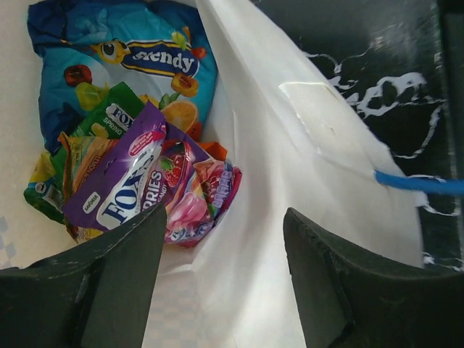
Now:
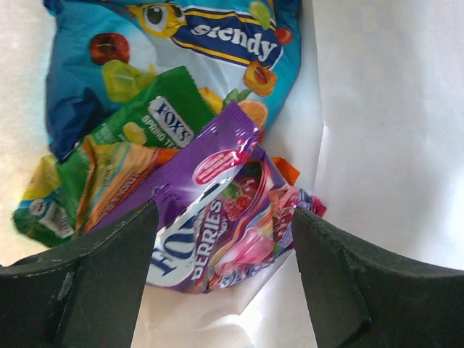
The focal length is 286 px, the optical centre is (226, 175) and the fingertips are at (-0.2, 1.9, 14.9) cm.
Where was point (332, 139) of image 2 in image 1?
[238, 124]
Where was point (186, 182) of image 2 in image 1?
[125, 155]
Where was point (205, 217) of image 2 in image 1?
[148, 182]
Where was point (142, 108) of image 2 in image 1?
[102, 112]
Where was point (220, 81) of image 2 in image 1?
[156, 89]
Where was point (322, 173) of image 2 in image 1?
[237, 150]
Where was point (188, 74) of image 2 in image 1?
[127, 86]
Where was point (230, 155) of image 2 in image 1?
[150, 135]
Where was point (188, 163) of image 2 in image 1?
[126, 143]
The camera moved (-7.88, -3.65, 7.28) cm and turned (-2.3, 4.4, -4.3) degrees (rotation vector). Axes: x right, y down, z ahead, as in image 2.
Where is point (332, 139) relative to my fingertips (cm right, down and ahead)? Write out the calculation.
Same point in image 1: (238, 124)
Lens distortion: small
Corrected for the turn = (238, 124) rotated by (2.3, -4.4, 4.3) degrees = (220, 112)
Parallax in x = 220 - 332 = -112 px
Pixels from centre = 220 - 226 = -6 px
Depth = (focal length · move right - pixels from centre · move ahead) / parallax = (286 · (-7.88) - (-6) · 7.28) / (-112) = (-2253.68 - (-43.68)) / (-112) = -2210 / (-112) = 19.7 cm
Right of the camera = (x - centre x) · depth / focal length = (332 - 226) · 19.7 / 286 = 7.3 cm
Down from the camera = (y - centre y) · depth / focal length = (139 - 175) · 19.7 / 286 = -2.5 cm
From the fingertips = (right, down, depth) - fingertips = (7.3, -2.5, 19.7) - (-0.2, 1.9, 14.9) = (7.5, -4.4, 4.8) cm
Between the fingers? no
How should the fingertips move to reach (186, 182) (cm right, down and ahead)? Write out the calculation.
Same point in image 1: (125, 155)
Lens distortion: small
Corrected for the turn = (125, 155) rotated by (2.3, -4.4, 4.3) degrees = (101, 134)
Parallax in x = 101 - 186 = -85 px
Pixels from centre = 101 - 226 = -125 px
Depth = (focal length · move right - pixels from centre · move ahead) / parallax = (286 · (-7.88) - (-125) · 7.28) / (-85) = (-2253.68 - (-910)) / (-85) = -1343.68 / (-85) = 15.8 cm
Right of the camera = (x - centre x) · depth / focal length = (186 - 226) · 15.8 / 286 = -2.2 cm
Down from the camera = (y - centre y) · depth / focal length = (182 - 175) · 15.8 / 286 = 0.4 cm
From the fingertips = (right, down, depth) - fingertips = (-2.2, 0.4, 15.8) - (-0.2, 1.9, 14.9) = (-2.0, -1.5, 0.9) cm
Between the fingers? no
